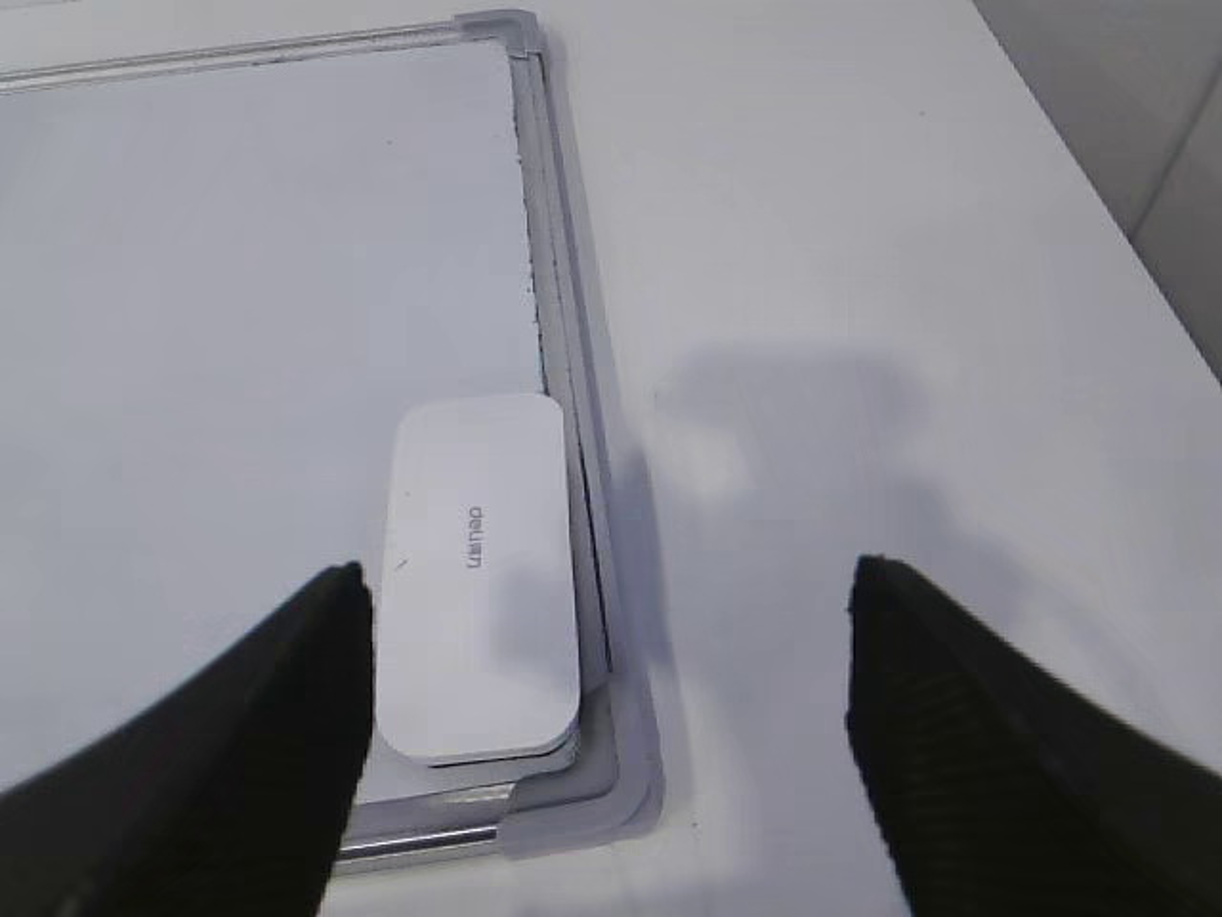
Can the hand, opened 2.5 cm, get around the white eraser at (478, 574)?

no

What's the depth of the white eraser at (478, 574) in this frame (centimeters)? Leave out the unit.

30

